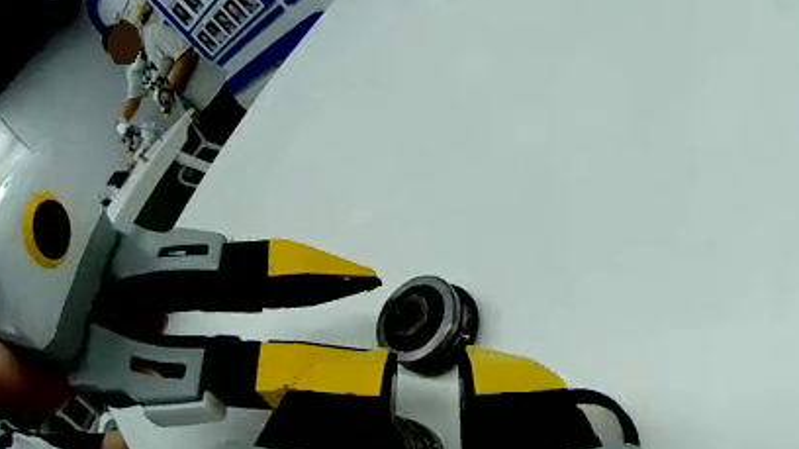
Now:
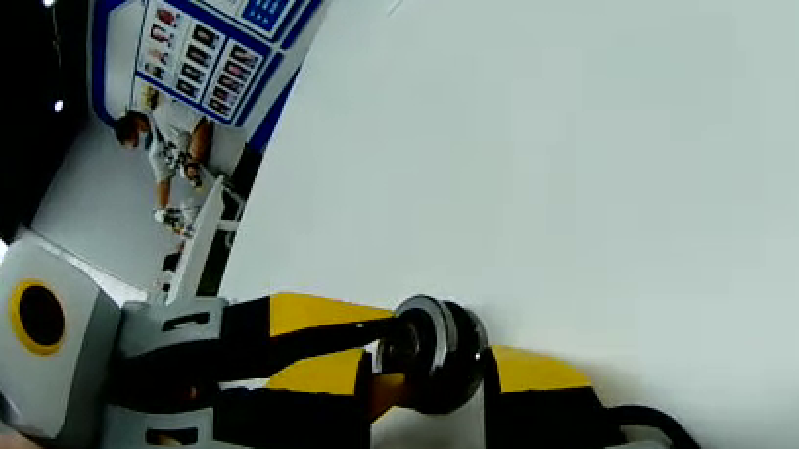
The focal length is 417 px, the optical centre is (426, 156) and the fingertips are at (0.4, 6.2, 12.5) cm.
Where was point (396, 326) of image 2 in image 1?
[404, 297]
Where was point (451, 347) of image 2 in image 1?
[454, 324]
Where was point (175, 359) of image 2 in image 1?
[167, 285]
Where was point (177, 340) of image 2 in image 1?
[172, 266]
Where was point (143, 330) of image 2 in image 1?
[138, 253]
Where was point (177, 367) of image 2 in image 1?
[167, 292]
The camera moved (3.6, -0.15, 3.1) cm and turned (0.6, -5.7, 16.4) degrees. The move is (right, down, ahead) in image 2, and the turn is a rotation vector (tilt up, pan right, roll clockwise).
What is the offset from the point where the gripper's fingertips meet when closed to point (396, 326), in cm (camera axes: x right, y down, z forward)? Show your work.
Same point in image 1: (404, 297)
Lens distortion: small
With the camera's turn undone = (404, 297) rotated by (-0.6, 5.7, -16.4) degrees = (487, 297)
Shift in x = 487 - 396 = 91 px
Pixels from centre = 487 - 426 = 61 px
Depth = (focal length × move right - pixels from centre × move ahead) / shift = (417 × 3.6 - 61 × 3.1) / 91 = (1501.2 - 189.1) / 91 = 1312.1 / 91 = 14.4 cm
Right of the camera ≈ -1.1 cm
Down from the camera ≈ 6.3 cm
From the fingertips = (right, down, depth) - fingertips = (-1.1, 6.3, 14.4) - (0.4, 6.2, 12.5) = (-1.5, 0.1, 1.9) cm
Between the fingers? no
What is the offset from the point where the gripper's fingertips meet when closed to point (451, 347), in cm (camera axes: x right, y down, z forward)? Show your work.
Same point in image 1: (454, 324)
Lens distortion: small
With the camera's turn undone = (454, 324) rotated by (-0.6, 5.7, -16.4) degrees = (544, 311)
Shift in x = 544 - 451 = 93 px
Pixels from centre = 544 - 426 = 118 px
Depth = (focal length × move right - pixels from centre × move ahead) / shift = (417 × 3.6 - 118 × 3.1) / 93 = (1501.2 - 365.8) / 93 = 1135.4 / 93 = 12.2 cm
Right of the camera ≈ 0.8 cm
Down from the camera ≈ 6.1 cm
From the fingertips = (right, down, depth) - fingertips = (0.8, 6.1, 12.2) - (0.4, 6.2, 12.5) = (0.4, -0.1, -0.3) cm
Between the fingers? yes
